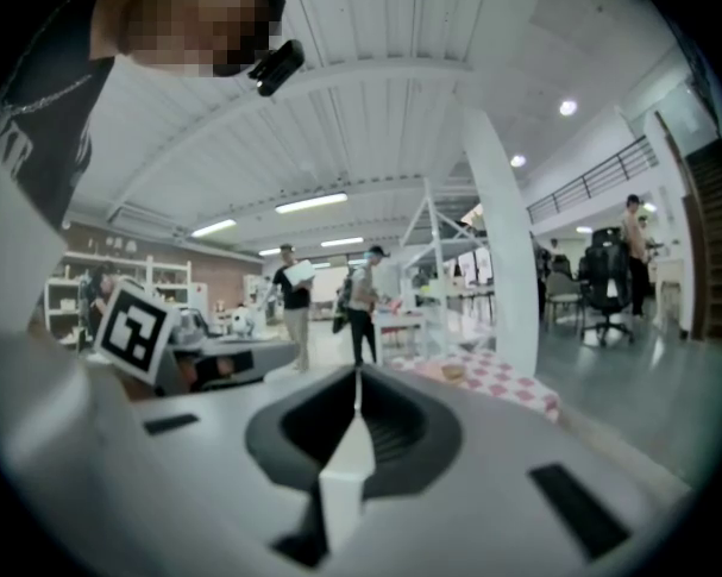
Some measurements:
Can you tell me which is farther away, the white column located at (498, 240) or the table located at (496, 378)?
The more distant is the white column.
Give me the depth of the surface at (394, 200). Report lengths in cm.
354.6 cm or so.
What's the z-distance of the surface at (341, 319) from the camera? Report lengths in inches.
That's 91.3 in.
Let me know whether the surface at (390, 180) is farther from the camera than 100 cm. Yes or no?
Yes
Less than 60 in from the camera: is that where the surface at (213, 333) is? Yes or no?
No
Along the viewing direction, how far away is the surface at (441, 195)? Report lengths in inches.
About 53.9 in from the camera.
